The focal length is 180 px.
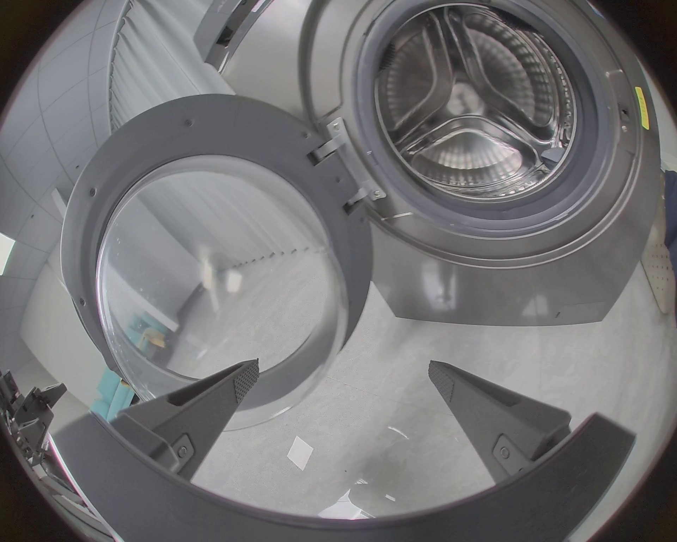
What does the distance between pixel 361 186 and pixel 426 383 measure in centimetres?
46.4

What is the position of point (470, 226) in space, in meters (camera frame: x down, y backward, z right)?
(-0.065, -0.231, 0.193)

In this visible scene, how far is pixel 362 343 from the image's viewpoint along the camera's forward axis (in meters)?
0.579

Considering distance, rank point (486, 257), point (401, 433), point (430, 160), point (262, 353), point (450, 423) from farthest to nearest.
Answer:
point (262, 353) > point (430, 160) > point (401, 433) > point (450, 423) > point (486, 257)

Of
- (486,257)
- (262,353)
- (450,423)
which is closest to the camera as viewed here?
(486,257)

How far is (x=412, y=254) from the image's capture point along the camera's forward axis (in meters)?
0.322

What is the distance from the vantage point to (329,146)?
8.28 inches

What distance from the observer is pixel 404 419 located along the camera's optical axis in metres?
0.353

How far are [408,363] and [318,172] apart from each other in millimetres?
495

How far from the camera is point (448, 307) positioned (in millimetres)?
392

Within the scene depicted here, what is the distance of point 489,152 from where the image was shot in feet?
1.068

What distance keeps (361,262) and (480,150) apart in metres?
0.430

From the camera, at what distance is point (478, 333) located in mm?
392

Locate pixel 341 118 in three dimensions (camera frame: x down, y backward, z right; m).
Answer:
(-0.199, -0.199, 0.004)

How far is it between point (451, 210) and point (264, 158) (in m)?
0.256

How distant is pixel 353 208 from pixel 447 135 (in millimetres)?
371

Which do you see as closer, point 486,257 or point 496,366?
point 486,257

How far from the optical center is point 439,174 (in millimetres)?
406

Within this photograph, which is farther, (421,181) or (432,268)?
(432,268)

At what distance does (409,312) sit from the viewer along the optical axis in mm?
489

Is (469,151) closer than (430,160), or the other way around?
(469,151)

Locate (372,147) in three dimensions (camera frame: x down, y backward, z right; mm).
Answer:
(-162, -213, 44)

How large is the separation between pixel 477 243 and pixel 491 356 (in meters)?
0.305
